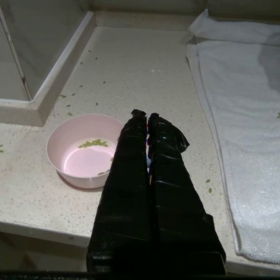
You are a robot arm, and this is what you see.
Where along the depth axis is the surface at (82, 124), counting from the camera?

364 mm

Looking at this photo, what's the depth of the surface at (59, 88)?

447 mm

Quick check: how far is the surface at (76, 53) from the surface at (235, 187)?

391 mm

